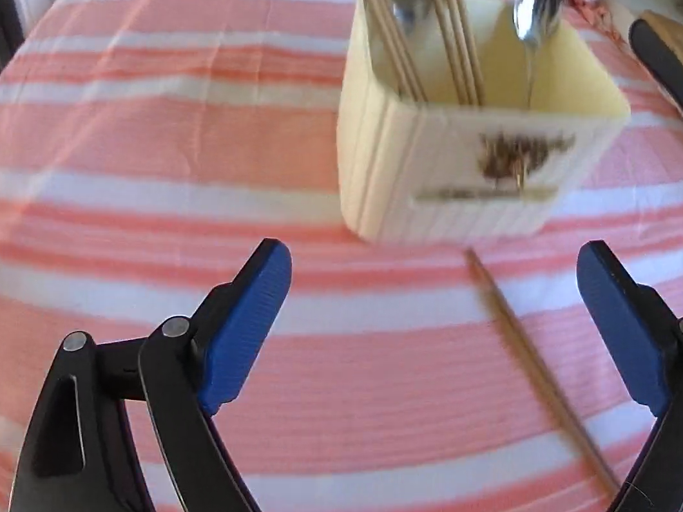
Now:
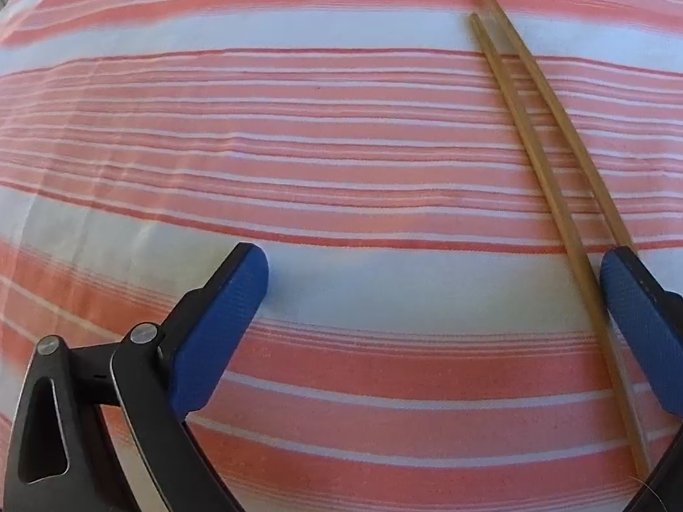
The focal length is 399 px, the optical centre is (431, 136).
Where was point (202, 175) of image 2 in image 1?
[347, 438]
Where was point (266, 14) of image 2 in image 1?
[332, 299]
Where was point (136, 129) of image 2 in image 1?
[266, 409]
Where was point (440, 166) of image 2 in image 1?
[488, 404]
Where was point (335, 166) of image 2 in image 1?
[433, 417]
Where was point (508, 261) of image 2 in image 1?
[529, 441]
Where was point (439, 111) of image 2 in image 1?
[479, 371]
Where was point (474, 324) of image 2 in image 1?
[521, 472]
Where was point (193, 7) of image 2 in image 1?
hidden
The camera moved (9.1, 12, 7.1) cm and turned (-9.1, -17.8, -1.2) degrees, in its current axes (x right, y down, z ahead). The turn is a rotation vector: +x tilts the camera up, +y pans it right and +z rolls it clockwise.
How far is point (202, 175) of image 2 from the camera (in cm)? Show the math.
In image 1: (347, 438)
Lens distortion: too large to triangulate
Depth by eye ≈ 12.5 cm
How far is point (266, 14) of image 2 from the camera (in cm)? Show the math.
In image 1: (332, 299)
Lens distortion: too large to triangulate
Depth by eye ≈ 17.3 cm
